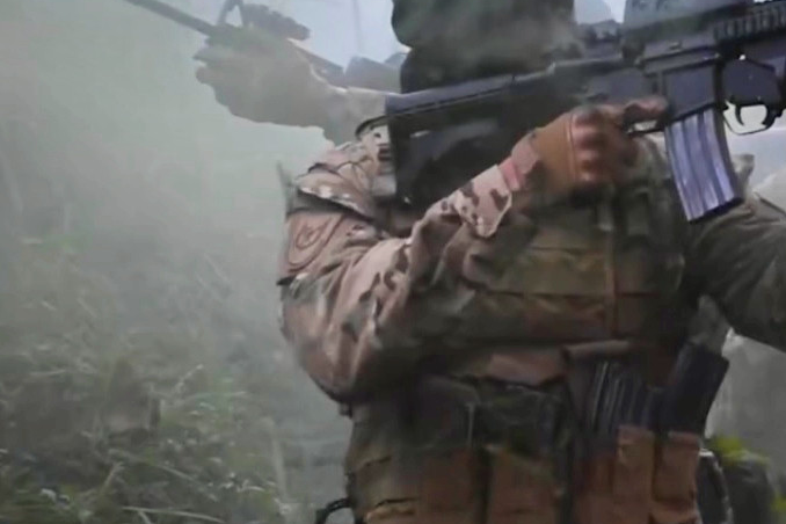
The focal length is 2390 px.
Input: Report the depth value at the glove at (x=584, y=146). (in metres) Answer in JSON.
Output: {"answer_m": 2.49}
